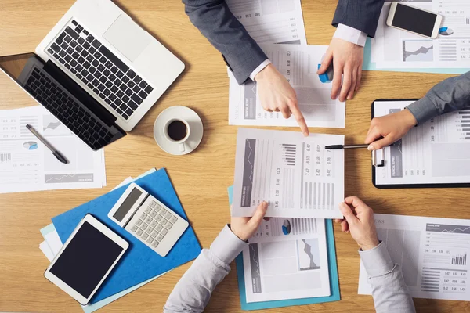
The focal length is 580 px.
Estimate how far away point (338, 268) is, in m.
1.469
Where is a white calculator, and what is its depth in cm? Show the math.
Position in the image: (148, 219)
Edge pixels: (119, 198), (177, 240)
Apparent size = √((177 - 119)² + (240 - 198)²) = 72 px
Physical size ≈ 18.1 cm
Distance from the camera = focal length × physical size / apparent size = 580 × 18.1 / 72 = 145.8 cm
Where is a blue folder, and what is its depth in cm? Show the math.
Position in the image: (137, 250)
Edge pixels: (54, 225), (200, 246)
Apparent size = √((200 - 54)² + (246 - 225)²) = 148 px
Physical size ≈ 37.3 cm
Distance from the camera = focal length × physical size / apparent size = 580 × 37.3 / 148 = 146.2 cm
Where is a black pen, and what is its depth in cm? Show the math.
Position in the image: (346, 146)
Edge pixels: (325, 147), (392, 145)
Apparent size = √((392 - 325)² + (147 - 145)²) = 67 px
Physical size ≈ 16.6 cm
Distance from the camera = focal length × physical size / apparent size = 580 × 16.6 / 67 = 143.7 cm
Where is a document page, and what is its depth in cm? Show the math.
Position in the image: (299, 81)
Edge pixels: (229, 100), (330, 84)
Apparent size = √((330 - 229)² + (100 - 84)²) = 102 px
Physical size ≈ 26.0 cm
Distance from the camera = focal length × physical size / apparent size = 580 × 26.0 / 102 = 147.8 cm
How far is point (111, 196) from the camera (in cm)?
148.5
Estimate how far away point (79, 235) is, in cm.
148.5
